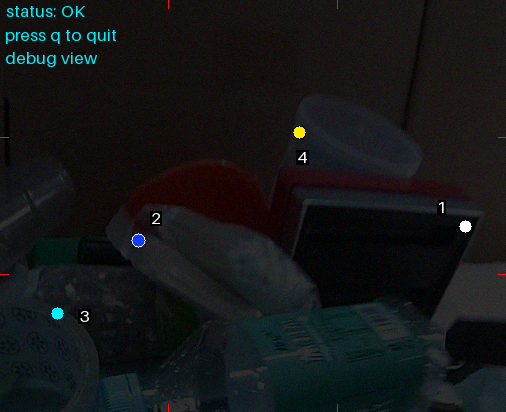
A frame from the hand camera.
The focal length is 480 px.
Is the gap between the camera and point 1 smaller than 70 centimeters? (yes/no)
Yes

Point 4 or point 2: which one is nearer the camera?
Point 2

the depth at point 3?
19.8 centimeters

